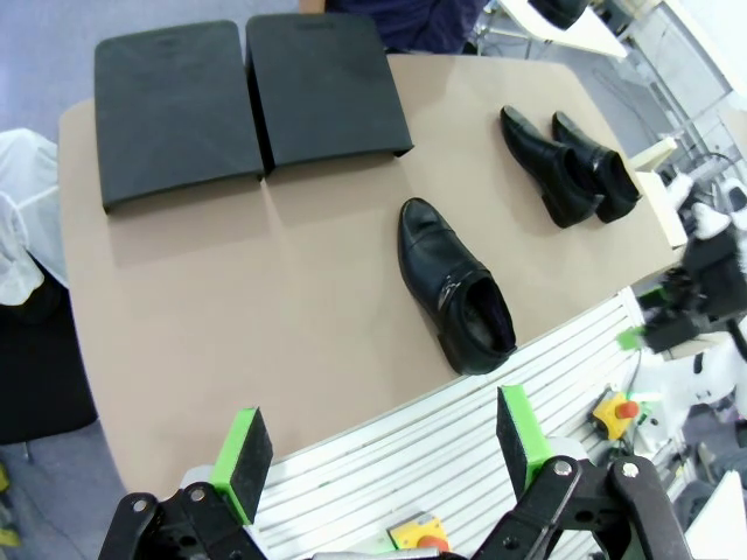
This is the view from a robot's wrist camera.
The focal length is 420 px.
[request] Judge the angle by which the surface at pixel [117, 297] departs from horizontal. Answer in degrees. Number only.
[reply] 0
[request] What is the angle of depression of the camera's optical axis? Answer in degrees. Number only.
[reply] 64
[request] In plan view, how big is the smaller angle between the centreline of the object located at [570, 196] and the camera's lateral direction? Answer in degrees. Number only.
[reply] 60
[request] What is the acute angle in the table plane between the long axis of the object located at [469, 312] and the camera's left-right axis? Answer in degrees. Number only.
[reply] 66
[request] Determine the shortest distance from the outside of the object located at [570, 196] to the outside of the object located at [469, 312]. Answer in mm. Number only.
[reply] 250
